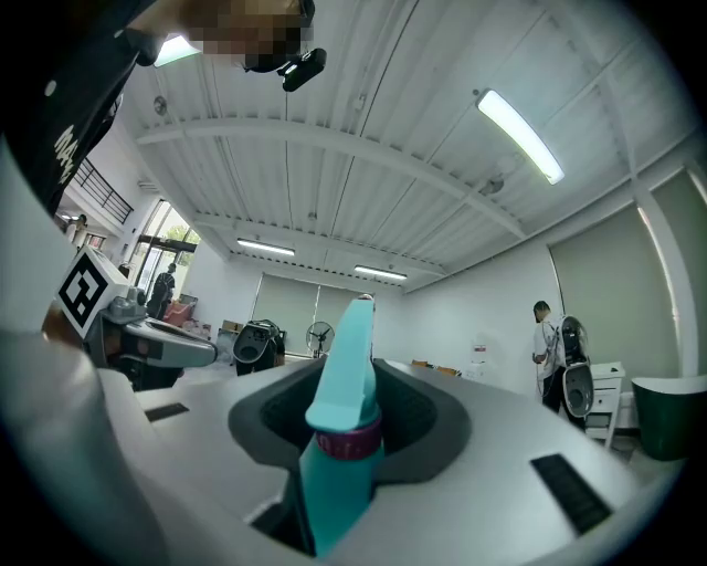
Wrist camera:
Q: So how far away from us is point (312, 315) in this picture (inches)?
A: 174.4 inches
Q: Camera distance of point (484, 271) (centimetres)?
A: 262.2 centimetres
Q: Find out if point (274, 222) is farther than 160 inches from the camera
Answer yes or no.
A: no
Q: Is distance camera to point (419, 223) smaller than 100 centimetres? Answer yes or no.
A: no
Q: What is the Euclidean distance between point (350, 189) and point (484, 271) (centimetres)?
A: 270.7 centimetres
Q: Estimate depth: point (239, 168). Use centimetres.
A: 159.4 centimetres
